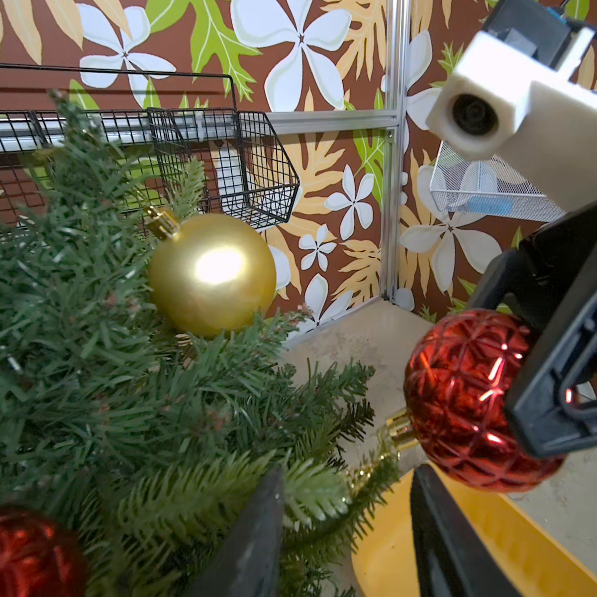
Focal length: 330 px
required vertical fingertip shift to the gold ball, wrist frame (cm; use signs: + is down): -3.1
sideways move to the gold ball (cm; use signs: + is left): +5.8
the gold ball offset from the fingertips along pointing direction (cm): 6.7
